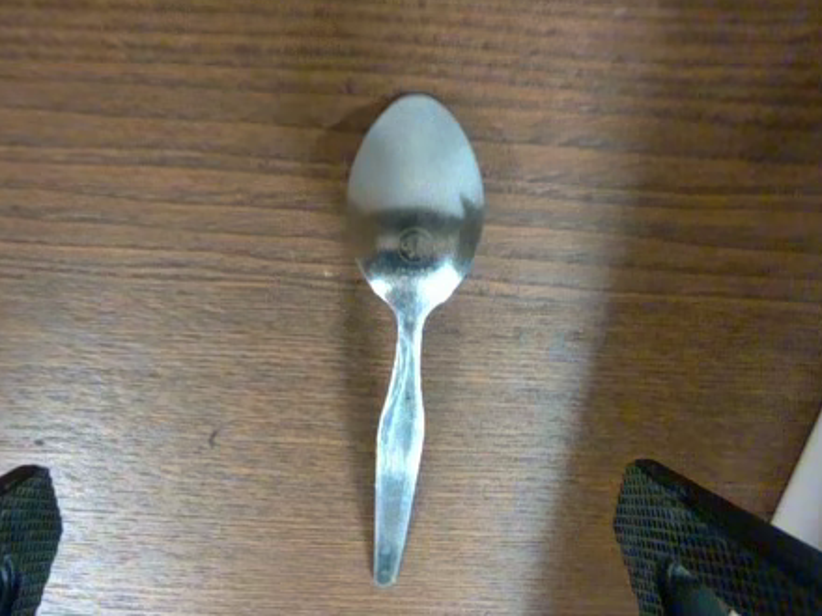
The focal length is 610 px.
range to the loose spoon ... 6 inches
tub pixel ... no tub visible
